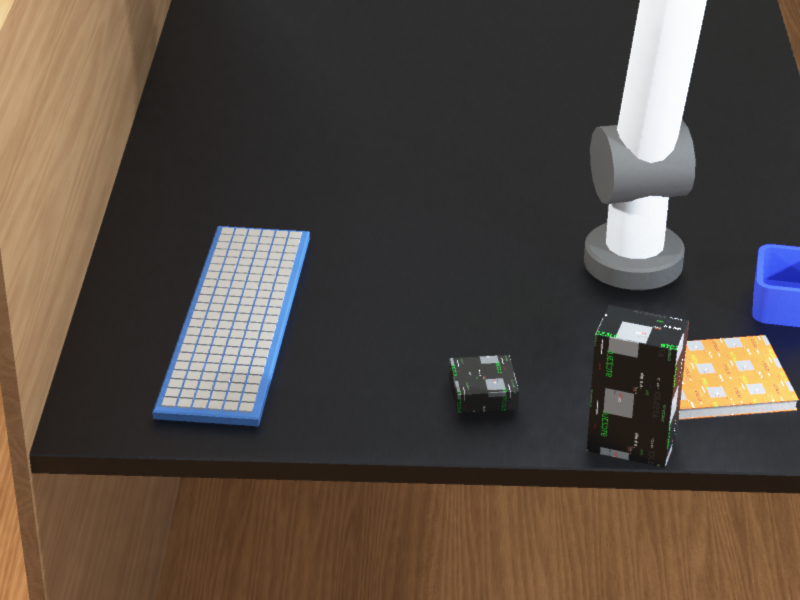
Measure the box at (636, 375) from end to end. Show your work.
True size ≈ 18.1 cm
Opposite edges: (628, 459), (643, 312)
Size in the image = √((643 - 628)² + (459 - 312)²) = 148 px
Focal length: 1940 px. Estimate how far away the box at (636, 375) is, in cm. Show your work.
Depth = focal length · true size / size in the image = 1940 · 18.1 / 148 = 237.3 cm
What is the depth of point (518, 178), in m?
2.852
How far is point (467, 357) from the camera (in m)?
2.422
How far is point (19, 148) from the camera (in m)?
2.212
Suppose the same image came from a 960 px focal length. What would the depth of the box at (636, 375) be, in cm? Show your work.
Depth = focal length · true size / size in the image = 960 · 18.1 / 148 = 117.4 cm
